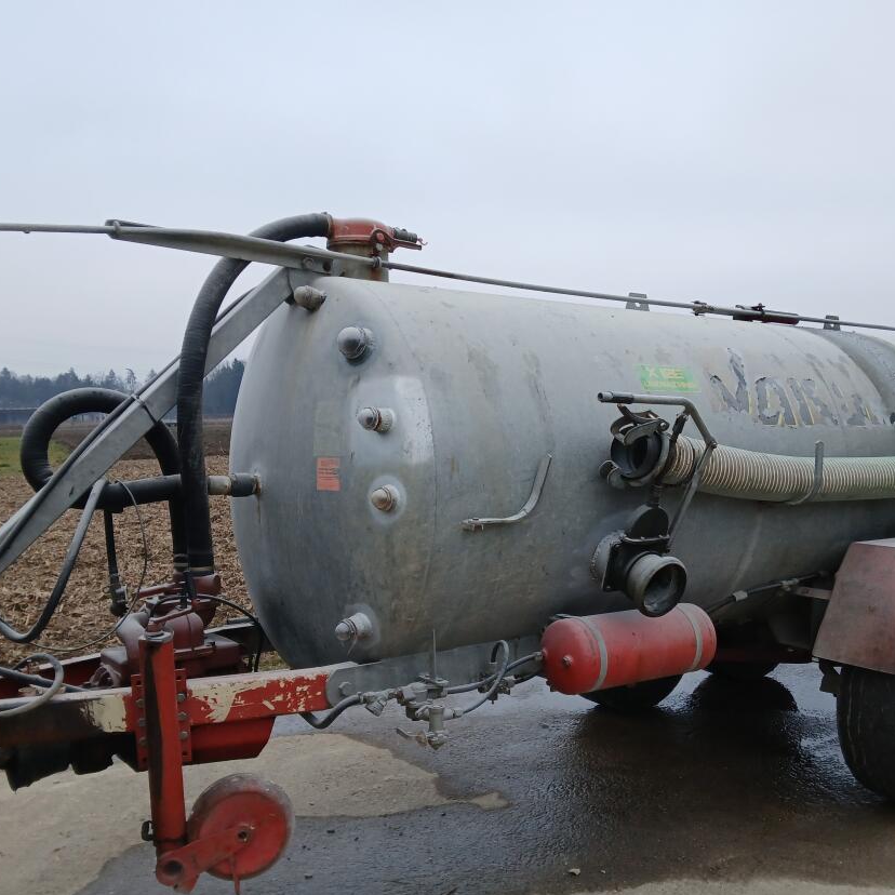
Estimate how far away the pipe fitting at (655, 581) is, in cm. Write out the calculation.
Opposite edges: (655, 552), (655, 617)
Physical size ≈ 22.3 cm
Size in the image = 617 − 552 = 65 px
Focal length ≈ 970 px
Depth = focal length × physical size ÷ size in the image = 970 × 22.3 ÷ 65 = 332.8 cm
